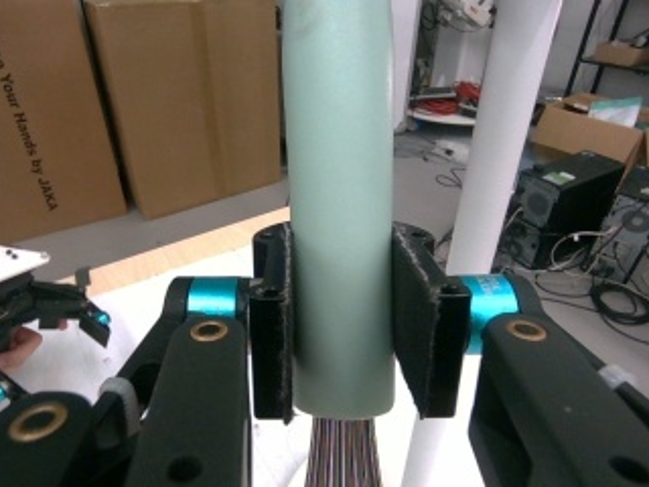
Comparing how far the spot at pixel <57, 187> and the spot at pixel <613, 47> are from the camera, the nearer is the spot at pixel <57, 187>.
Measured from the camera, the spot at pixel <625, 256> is 1.62 metres away.
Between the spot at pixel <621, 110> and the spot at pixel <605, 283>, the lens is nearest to the spot at pixel <605, 283>.
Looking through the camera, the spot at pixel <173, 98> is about 1.86 metres away.
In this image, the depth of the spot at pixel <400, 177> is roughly 2.42 metres.
